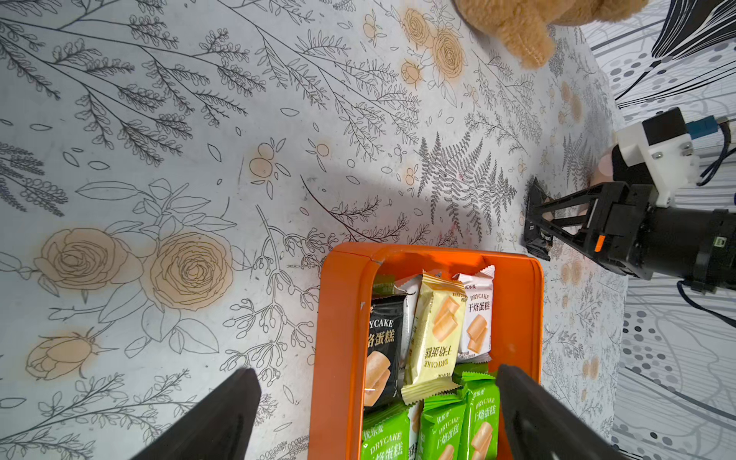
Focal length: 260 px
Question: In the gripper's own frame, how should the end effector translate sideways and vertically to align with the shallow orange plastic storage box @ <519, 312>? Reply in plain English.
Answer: To line the gripper up with the shallow orange plastic storage box @ <519, 312> in its own frame, it should move 5.5 inches right and 3.3 inches down.

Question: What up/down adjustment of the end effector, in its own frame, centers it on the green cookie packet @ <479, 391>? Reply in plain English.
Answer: The up/down move of the end effector in its own frame that lines it up with the green cookie packet @ <479, 391> is 4.9 inches down.

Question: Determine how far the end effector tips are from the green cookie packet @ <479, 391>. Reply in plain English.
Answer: Measured from the fingertips, the green cookie packet @ <479, 391> is 6.8 inches away.

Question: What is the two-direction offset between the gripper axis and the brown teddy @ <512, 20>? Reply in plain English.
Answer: The alignment correction needed for the brown teddy @ <512, 20> in the tool frame is 4.6 inches right and 5.4 inches up.

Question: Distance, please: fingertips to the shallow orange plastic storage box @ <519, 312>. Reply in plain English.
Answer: Measured at the fingertips, my distance to the shallow orange plastic storage box @ <519, 312> is 8.0 inches.

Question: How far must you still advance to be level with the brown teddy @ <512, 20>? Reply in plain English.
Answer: In the gripper's forward direction, the gap from the tips to the brown teddy @ <512, 20> measures 8.0 inches.

